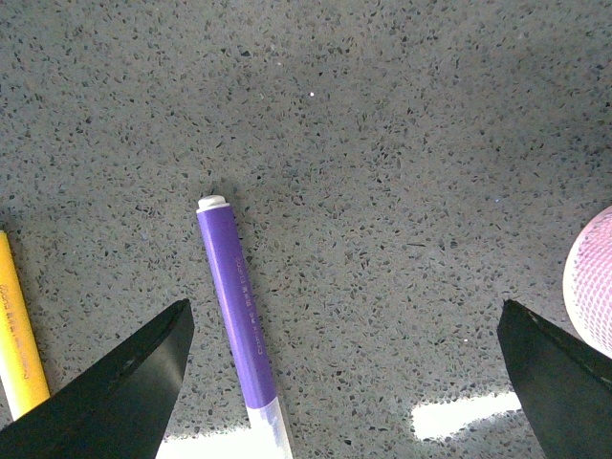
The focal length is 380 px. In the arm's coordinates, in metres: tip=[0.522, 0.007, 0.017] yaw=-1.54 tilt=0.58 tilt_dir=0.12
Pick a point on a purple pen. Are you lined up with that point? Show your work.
Purple pen: at (215, 215)
Where the gripper would land: (332, 290)
Gap right in the picture ~ -0.052 m
Gap up in the picture ~ 0.032 m
Picture right, in the arm's axes = (cos(yaw), sin(yaw)) = (cos(-1.54), sin(-1.54)) = (0.031, -1.000)
Picture up, in the arm's axes = (-sin(yaw), cos(yaw)) = (1.000, 0.031)
Move = gap right * picture right + gap up * picture up = -0.052 * (0.031, -1.000) + 0.032 * (1.000, 0.031) = (0.030, 0.053) m
Target = tip + move = (0.522, 0.007) + (0.030, 0.053) = (0.552, 0.060) m
Distance to move = sqrt(0.030**2 + 0.053**2) = 0.061 m
Lined up (within 0.02 m)? 0.061 >= 0.02, so no
